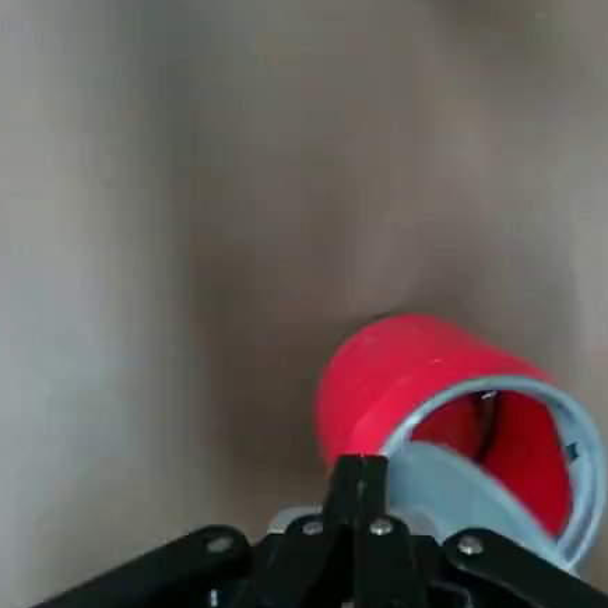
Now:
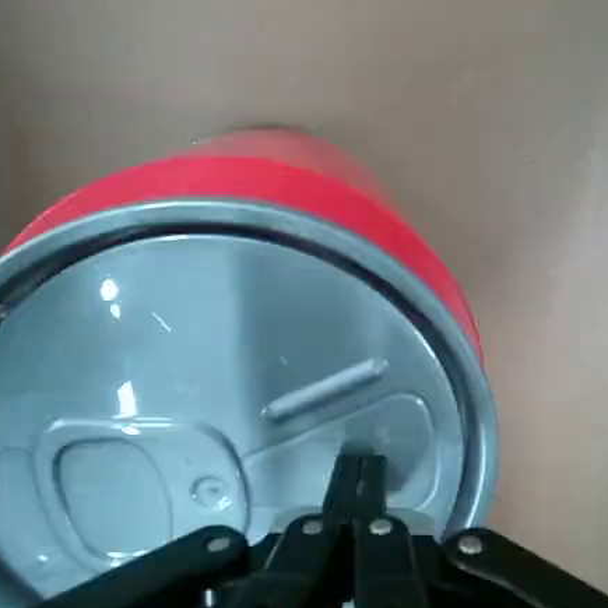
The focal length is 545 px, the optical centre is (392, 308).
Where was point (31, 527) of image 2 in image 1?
hidden
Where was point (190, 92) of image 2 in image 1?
[345, 304]
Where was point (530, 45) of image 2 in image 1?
[530, 230]
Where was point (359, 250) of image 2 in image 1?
[538, 384]
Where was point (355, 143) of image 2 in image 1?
[443, 309]
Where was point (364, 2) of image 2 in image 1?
[434, 231]
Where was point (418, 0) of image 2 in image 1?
[463, 223]
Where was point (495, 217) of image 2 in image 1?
[533, 331]
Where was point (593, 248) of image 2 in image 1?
[595, 334]
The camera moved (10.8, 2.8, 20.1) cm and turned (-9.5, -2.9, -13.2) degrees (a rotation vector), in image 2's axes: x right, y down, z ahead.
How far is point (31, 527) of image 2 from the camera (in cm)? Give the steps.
Match in image 1: hidden, so can't triangulate
Estimated depth ~ 15.8 cm
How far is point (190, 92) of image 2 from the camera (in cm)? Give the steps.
Match in image 1: (345, 304)
Lens distortion: small
With the camera's turn undone = (345, 304) rotated by (9.5, 2.9, 13.2) degrees = (385, 206)
Parallax in x = 385 - 190 = 195 px
Pixels from centre = 385 - 392 = -7 px
Depth = (focal length * move right - pixels from centre * move ahead) / parallax = (545 * 10.8 - (-7) * 20.1) / 195 = (5886 - (-140.7)) / 195 = 6026.7 / 195 = 30.9 cm
